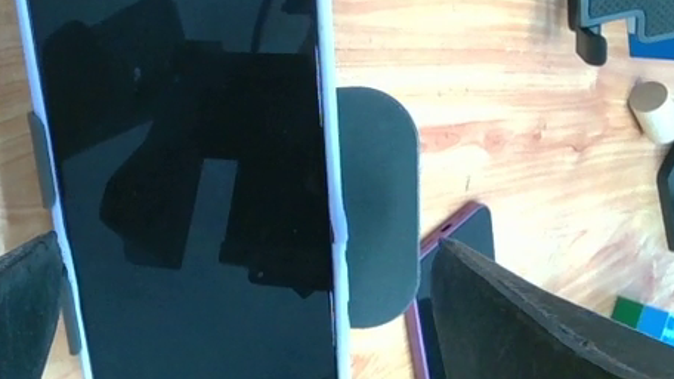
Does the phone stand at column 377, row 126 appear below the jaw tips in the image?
no
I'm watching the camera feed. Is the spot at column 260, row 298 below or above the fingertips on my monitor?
below
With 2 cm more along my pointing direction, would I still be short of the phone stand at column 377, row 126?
yes
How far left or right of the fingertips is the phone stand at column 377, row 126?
3.3 cm right
